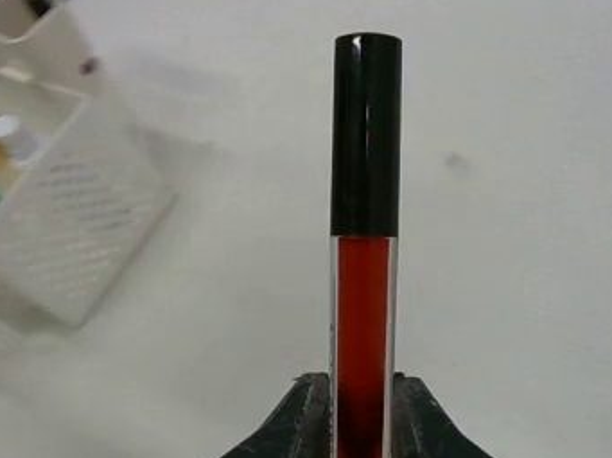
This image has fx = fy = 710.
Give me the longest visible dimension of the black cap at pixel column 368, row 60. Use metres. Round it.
Approximately 0.04 m.
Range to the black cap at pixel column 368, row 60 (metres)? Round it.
0.13 m, roughly.
